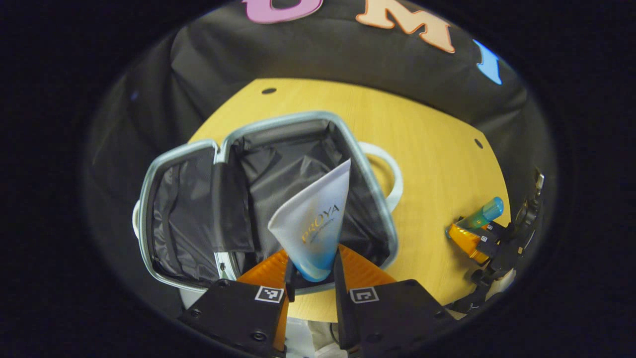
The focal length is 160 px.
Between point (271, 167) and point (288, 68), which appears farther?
point (288, 68)

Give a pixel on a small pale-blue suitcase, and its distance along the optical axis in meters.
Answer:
[369,171], 0.215 meters

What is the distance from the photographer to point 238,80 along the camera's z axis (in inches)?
20.94

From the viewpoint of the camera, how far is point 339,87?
0.480 metres

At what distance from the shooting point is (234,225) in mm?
194

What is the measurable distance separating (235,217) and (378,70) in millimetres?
627

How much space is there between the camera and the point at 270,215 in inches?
9.53

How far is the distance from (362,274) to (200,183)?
0.293 meters

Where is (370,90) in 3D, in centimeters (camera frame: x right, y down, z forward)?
(19.6, -38.6, 48.1)

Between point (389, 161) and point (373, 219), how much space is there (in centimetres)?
12.0

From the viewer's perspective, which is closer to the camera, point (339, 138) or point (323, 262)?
point (323, 262)

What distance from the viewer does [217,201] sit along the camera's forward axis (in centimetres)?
19.4

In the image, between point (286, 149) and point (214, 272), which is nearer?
point (214, 272)

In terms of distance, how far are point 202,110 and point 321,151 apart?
86.7 centimetres

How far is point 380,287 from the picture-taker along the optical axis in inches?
2.43

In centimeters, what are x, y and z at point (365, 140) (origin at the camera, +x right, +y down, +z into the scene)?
(10.9, -10.7, 34.5)

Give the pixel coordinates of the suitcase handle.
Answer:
[390, 169]

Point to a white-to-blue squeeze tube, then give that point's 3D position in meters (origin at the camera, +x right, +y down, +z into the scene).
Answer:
(314, 223), at (-0.002, 0.025, 0.081)

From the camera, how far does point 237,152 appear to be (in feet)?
0.906

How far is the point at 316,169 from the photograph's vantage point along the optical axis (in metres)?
0.283
